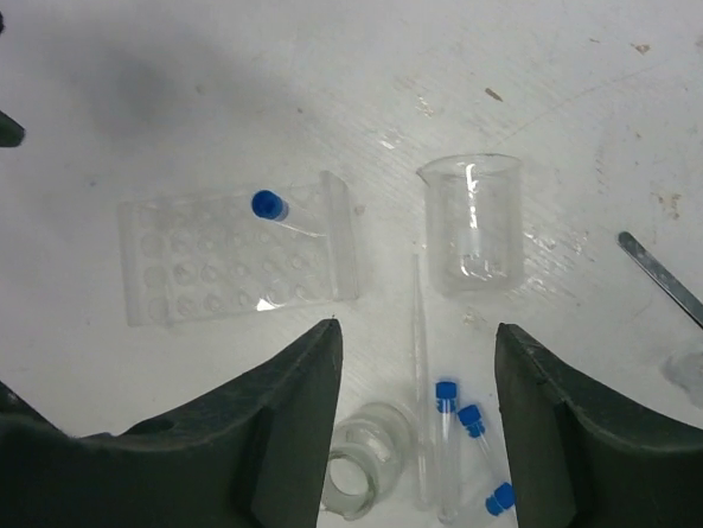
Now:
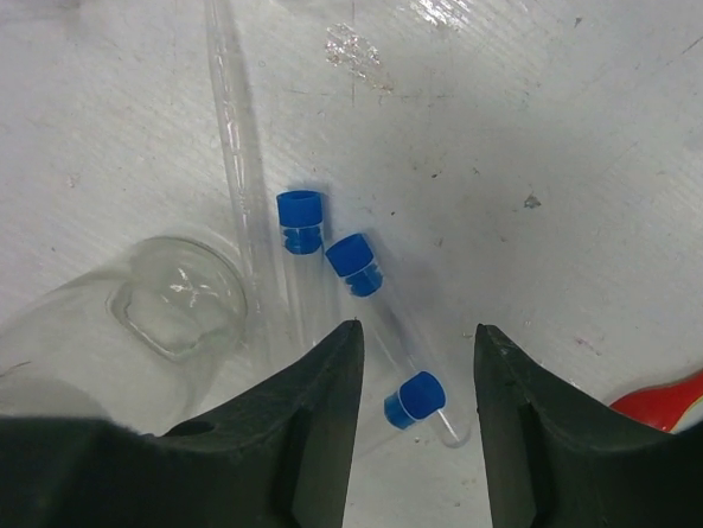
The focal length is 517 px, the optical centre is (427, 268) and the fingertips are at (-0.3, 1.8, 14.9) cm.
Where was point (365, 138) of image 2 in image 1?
[477, 357]
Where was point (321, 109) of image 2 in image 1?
[458, 343]
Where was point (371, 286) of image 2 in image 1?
[479, 432]
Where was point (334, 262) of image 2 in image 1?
[461, 418]
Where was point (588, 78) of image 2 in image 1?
[586, 330]
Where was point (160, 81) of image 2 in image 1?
[386, 329]
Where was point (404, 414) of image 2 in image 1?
[498, 507]
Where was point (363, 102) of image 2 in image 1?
[477, 340]
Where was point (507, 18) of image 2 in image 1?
[545, 304]
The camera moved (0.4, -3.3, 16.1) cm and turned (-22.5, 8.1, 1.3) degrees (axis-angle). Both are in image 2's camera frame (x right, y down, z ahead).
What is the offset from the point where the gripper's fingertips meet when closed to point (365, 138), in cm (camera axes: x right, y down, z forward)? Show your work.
Same point in image 1: (477, 357)
Lens distortion: small
Corrected for the turn = (477, 357) rotated by (22.5, -8.1, -1.3) degrees = (403, 151)
Parallax in x = 403 - 365 = 38 px
Pixels from centre = 403 - 427 = -24 px
Depth = (focal length * move right - pixels from centre * move ahead) / parallax = (517 * 0.4 - (-24) * 16.1) / 38 = (206.8 - (-386.4)) / 38 = 593.2 / 38 = 15.6 cm
Right of the camera = (x - centre x) * depth / focal length = (365 - 427) * 15.6 / 517 = -1.9 cm
Down from the camera = (y - centre y) * depth / focal length = (138 - 268) * 15.6 / 517 = -3.9 cm
Offset = (right, down, depth) - fingertips = (-1.9, -3.9, 15.6) - (-0.3, 1.8, 14.9) = (-1.6, -5.7, 0.7) cm
Is that point where the fingertips would close? no
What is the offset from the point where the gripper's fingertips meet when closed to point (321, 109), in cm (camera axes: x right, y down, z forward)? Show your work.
Same point in image 1: (458, 343)
Lens distortion: small
Corrected for the turn = (458, 343) rotated by (22.5, -8.1, -1.3) degrees = (383, 136)
Parallax in x = 383 - 321 = 62 px
Pixels from centre = 383 - 427 = -44 px
Depth = (focal length * move right - pixels from centre * move ahead) / parallax = (517 * 0.4 - (-44) * 16.1) / 62 = (206.8 - (-708.4)) / 62 = 915.2 / 62 = 14.8 cm
Right of the camera = (x - centre x) * depth / focal length = (321 - 427) * 14.8 / 517 = -3.0 cm
Down from the camera = (y - centre y) * depth / focal length = (109 - 268) * 14.8 / 517 = -4.6 cm
Offset = (right, down, depth) - fingertips = (-3.0, -4.6, 14.8) - (-0.3, 1.8, 14.9) = (-2.7, -6.4, -0.1) cm
Is that point where the fingertips would close? no
